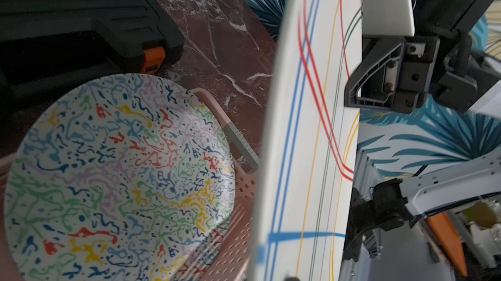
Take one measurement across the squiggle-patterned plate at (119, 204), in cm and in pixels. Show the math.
True span: about 24.2 cm
Opposite edges: (37, 120), (201, 274)
Span in the image = sqrt((201 - 37)^2 + (274 - 120)^2) = 225 px
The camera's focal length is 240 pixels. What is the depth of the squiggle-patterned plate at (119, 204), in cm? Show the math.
Distance = focal length * true span / span in the image = 240 * 24.2 / 225 = 25.8 cm
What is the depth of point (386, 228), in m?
0.55
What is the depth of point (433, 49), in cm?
22.4
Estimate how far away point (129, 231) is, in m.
0.26
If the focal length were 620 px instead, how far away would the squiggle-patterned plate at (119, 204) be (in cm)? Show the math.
Distance = focal length * true span / span in the image = 620 * 24.2 / 225 = 66.7 cm
